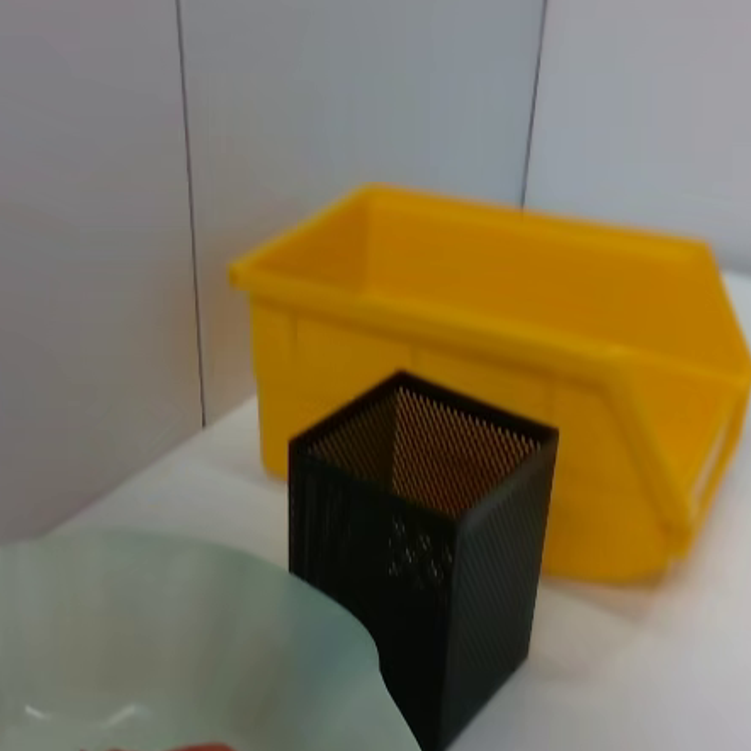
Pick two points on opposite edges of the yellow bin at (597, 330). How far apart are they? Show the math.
Physical size ~ 24.1 cm
Edges: (253, 343), (740, 427)
Apparent size = sqrt((740 - 253)**2 + (427 - 343)**2) = 494 px
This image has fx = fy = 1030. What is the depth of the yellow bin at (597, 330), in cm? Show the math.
Distance from the camera = focal length * physical size / apparent size = 1030 * 24.1 / 494 = 50.2 cm
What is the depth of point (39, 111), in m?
0.430
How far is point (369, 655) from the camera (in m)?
0.359
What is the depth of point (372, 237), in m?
0.582
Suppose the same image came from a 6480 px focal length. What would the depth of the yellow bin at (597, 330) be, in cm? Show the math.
Distance from the camera = focal length * physical size / apparent size = 6480 * 24.1 / 494 = 316.1 cm
